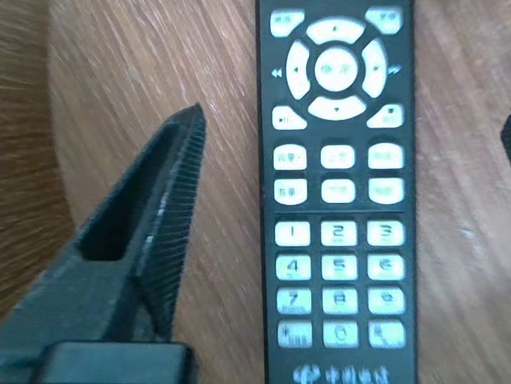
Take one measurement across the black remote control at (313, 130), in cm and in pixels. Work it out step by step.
Real size ≈ 4.9 cm
Edge pixels: (260, 131), (413, 129)
Size in the image = √((413 − 260)² + (131 − 129)²) = 153 px
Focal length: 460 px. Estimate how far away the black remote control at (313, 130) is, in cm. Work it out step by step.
Depth = focal length × real size ÷ size in the image = 460 × 4.9 ÷ 153 = 14.7 cm
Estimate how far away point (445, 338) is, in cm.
17.0
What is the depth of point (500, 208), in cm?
16.3
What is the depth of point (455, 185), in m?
0.164
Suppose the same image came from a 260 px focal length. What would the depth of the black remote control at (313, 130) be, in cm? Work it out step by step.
Depth = focal length × real size ÷ size in the image = 260 × 4.9 ÷ 153 = 8.3 cm
